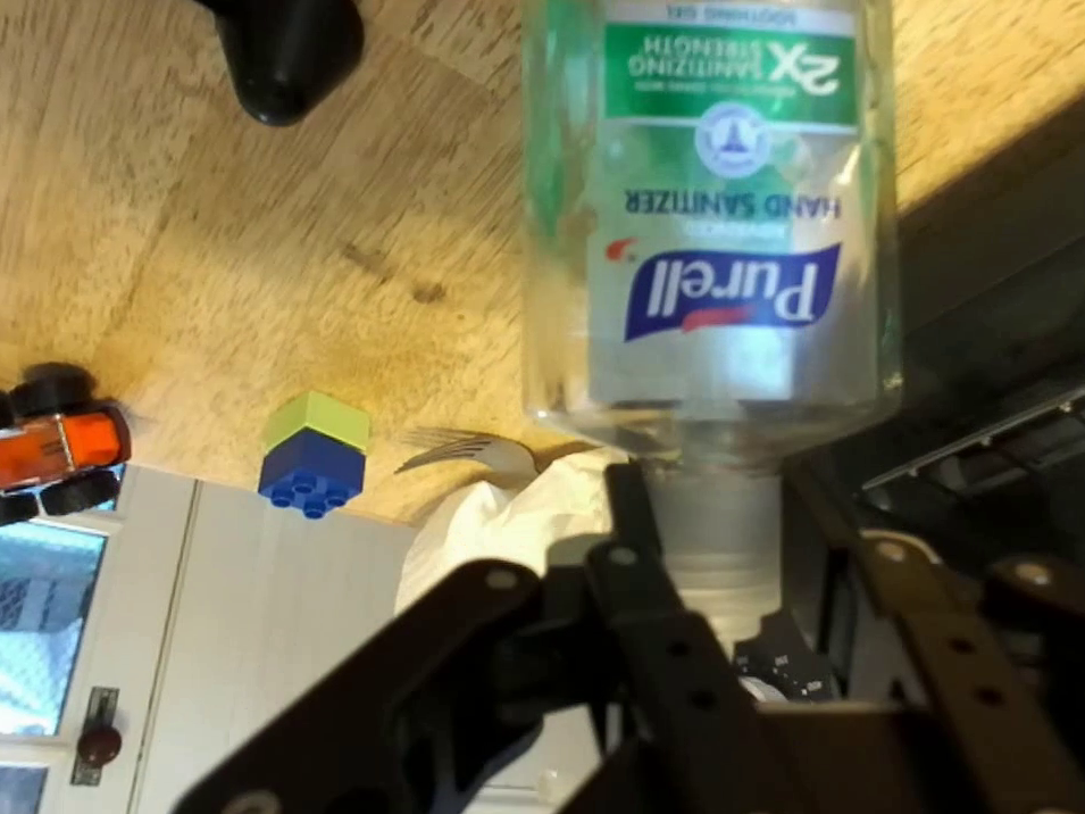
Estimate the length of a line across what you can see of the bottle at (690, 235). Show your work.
Actual size: about 6.6 cm
Endpoints: (530, 236), (894, 234)
Apparent size = sqrt((894 - 530)^2 + (236 - 234)^2) = 364 px
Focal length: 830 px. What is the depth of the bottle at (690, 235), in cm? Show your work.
Depth = focal length * actual size / apparent size = 830 * 6.6 / 364 = 15.0 cm
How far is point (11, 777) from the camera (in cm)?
134.9
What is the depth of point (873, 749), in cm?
8.9
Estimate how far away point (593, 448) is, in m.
0.429
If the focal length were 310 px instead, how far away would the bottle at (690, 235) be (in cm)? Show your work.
Depth = focal length * actual size / apparent size = 310 * 6.6 / 364 = 5.6 cm
